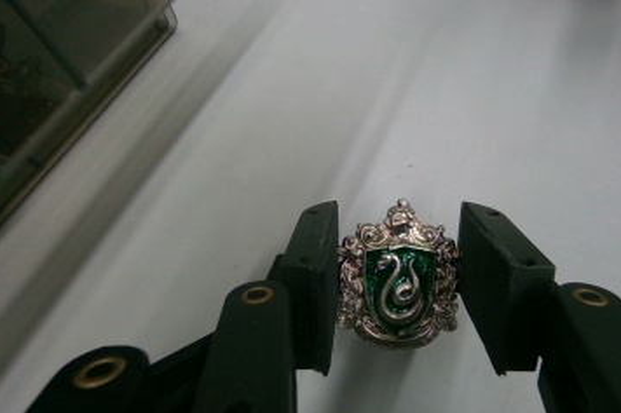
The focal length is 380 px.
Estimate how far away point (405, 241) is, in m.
0.085
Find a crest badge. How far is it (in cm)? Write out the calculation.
Location: (398, 305)
Edge pixels: (398, 201), (398, 347)
Span in the image = 347 - 201 = 146 px
True span ≈ 3.4 cm
Depth = focal length * true span / span in the image = 380 * 3.4 / 146 = 8.8 cm
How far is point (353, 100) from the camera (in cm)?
16.2
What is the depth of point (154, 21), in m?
0.158
